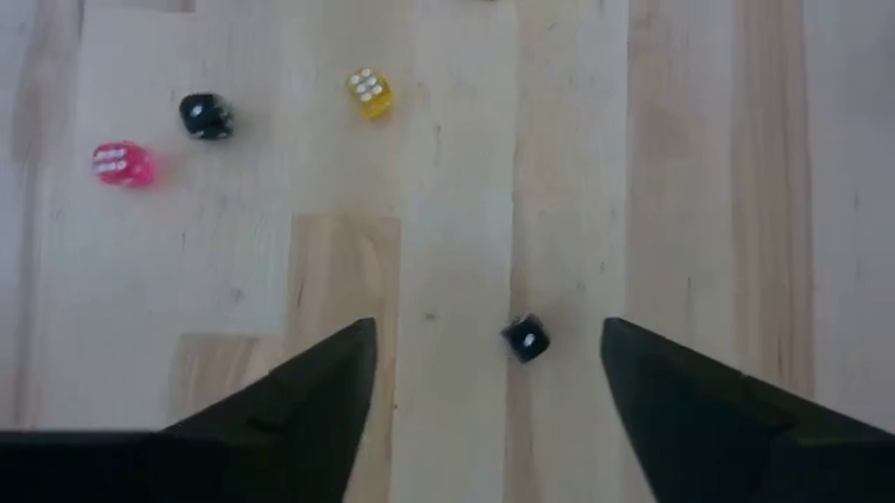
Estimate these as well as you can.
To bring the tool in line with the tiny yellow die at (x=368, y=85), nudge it left.
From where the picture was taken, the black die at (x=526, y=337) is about 164 millimeters away.
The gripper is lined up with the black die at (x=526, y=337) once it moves 17 millimeters to the right and 29 millimeters down.
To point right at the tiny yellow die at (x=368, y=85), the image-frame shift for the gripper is up.
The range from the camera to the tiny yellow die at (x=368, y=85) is 172 millimeters.
